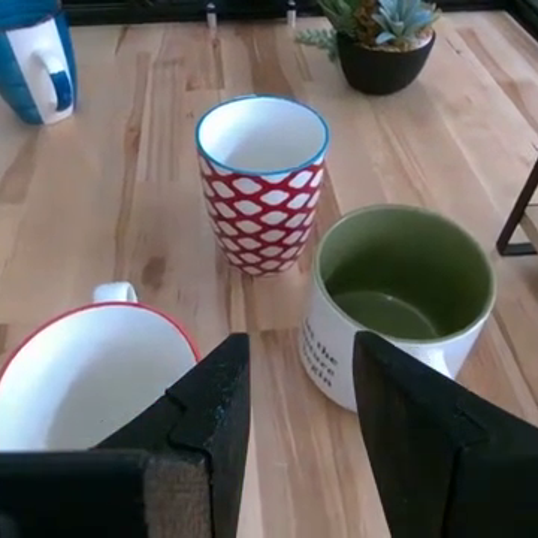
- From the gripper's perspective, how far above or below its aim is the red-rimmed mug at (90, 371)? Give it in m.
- 0.07 m down
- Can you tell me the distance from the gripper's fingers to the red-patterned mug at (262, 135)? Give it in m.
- 0.26 m
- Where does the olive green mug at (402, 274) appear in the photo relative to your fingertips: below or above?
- above
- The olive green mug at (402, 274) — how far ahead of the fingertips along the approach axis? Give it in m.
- 0.20 m
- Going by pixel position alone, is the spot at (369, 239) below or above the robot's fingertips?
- above
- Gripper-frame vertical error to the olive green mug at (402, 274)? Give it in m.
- 0.06 m down
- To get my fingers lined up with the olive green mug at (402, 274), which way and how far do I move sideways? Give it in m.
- 0.08 m to the right
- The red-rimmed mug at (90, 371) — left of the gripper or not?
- yes
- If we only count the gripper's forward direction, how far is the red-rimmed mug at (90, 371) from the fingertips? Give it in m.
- 0.11 m
